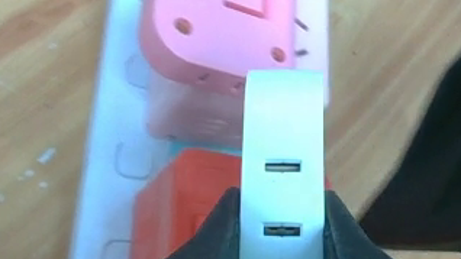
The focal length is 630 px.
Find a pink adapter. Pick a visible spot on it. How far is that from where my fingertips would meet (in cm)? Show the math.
Where the fingertips would meet: pixel (285, 197), depth ≈ 14.9 cm
Pink adapter: pixel (219, 26), depth ≈ 21.0 cm
Ahead = object depth − fingertip depth = 21.0 − 14.9 = 6.1 cm
Right of the fingertips ≈ -2.2 cm
Down from the fingertips ≈ -5.0 cm
Straight-line distance = √(ahead² + right² + down²) = √(6.1² + (-2.2)² + (-5.0)²) = 8.2 cm
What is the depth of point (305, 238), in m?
0.120
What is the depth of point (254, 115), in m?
0.128
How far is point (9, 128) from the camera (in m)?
0.276
